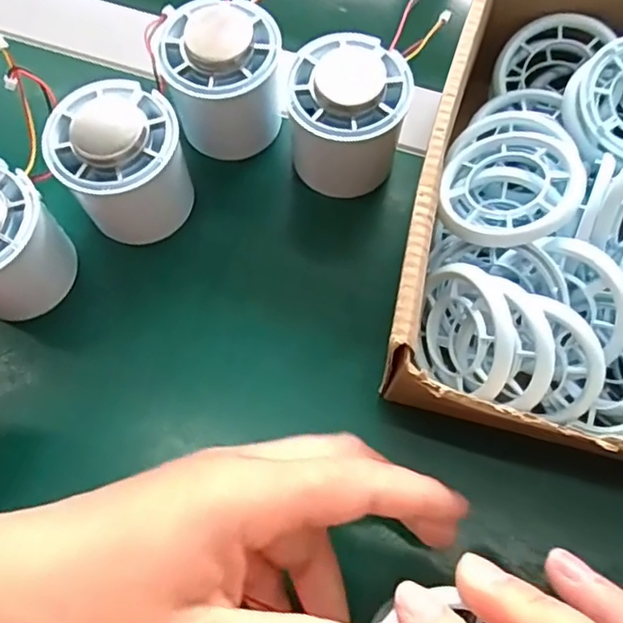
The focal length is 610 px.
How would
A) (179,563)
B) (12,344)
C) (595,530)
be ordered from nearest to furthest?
(179,563)
(595,530)
(12,344)

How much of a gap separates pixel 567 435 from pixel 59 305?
0.732 ft

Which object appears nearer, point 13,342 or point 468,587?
point 468,587

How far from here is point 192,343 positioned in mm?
280

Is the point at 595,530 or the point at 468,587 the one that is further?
the point at 595,530

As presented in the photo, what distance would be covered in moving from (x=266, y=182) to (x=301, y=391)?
0.11 m

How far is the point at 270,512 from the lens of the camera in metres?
0.18

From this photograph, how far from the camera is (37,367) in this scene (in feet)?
0.92

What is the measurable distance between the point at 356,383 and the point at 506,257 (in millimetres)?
83

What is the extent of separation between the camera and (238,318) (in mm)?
281

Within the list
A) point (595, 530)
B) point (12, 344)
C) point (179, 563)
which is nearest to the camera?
point (179, 563)

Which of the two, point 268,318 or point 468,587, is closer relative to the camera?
point 468,587

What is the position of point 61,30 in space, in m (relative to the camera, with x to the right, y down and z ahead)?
(-0.312, -0.351, 0.766)

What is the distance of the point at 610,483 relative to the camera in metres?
0.26

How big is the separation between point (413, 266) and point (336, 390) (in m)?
0.08

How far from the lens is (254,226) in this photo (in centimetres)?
29.7

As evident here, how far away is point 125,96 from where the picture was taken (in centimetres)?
26.1

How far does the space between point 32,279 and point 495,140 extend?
204 millimetres

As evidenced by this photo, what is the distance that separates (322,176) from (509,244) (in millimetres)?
99

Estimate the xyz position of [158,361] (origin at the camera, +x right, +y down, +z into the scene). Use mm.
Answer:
(-69, 23, 279)

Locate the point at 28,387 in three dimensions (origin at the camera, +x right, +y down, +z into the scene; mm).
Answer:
(-127, 34, 275)

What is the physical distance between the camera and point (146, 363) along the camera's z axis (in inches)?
10.99

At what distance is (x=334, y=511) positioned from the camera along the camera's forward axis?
0.19 metres
